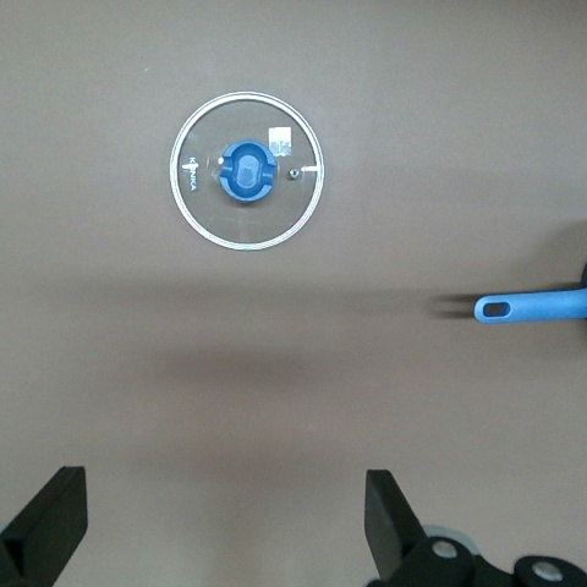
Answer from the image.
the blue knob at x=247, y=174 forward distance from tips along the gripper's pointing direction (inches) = 13
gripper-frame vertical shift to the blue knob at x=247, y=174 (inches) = up: 6
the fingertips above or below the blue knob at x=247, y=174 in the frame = below
